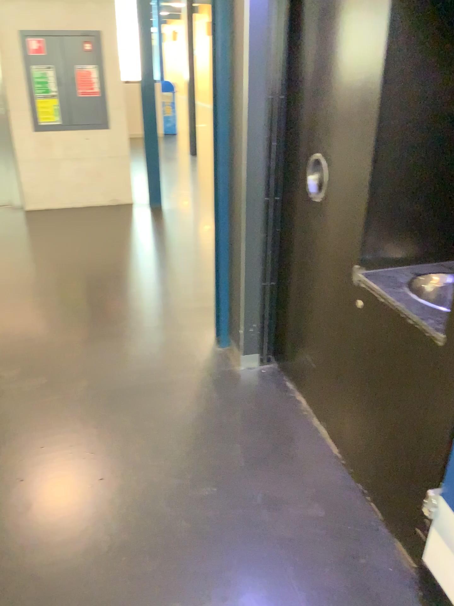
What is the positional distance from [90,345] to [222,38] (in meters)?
1.81

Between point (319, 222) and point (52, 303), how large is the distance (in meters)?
2.16

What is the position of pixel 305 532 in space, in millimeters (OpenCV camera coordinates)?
(285, 851, 1819)

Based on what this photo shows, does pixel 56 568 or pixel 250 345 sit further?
pixel 250 345

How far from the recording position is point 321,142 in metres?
2.04

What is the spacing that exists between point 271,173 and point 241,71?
48 centimetres

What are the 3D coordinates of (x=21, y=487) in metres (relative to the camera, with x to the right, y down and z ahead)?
(-0.81, 0.76, 2.01)

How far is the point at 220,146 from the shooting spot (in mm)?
2363

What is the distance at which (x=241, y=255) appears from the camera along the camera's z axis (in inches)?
101

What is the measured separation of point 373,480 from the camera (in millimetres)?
1859

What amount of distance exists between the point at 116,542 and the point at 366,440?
0.98 m

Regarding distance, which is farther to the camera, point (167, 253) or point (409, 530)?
point (167, 253)

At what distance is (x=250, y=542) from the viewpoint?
1.78 m

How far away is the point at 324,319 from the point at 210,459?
30.4 inches

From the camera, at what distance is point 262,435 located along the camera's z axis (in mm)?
2295

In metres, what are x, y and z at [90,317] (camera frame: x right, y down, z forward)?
(-0.90, 0.14, 3.32)

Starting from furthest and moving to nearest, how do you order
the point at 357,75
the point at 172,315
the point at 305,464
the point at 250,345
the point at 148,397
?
1. the point at 172,315
2. the point at 250,345
3. the point at 148,397
4. the point at 305,464
5. the point at 357,75

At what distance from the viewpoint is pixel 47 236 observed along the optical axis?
4805mm

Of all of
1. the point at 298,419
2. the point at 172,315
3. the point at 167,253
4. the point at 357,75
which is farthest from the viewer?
the point at 167,253

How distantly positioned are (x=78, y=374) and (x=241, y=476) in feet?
3.72

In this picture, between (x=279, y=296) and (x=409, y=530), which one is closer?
(x=409, y=530)

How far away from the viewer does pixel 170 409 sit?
97.1 inches

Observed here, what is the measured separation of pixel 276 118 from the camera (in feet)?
7.56
